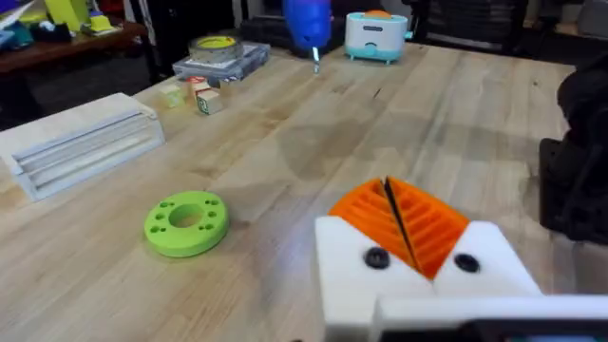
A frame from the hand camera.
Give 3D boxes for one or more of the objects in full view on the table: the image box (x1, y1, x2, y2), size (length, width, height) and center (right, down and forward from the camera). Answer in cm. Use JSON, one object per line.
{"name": "green plastic ring", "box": [144, 191, 228, 257], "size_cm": [8.4, 8.2, 2.1], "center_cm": [-12.7, 6.1, 37.9]}

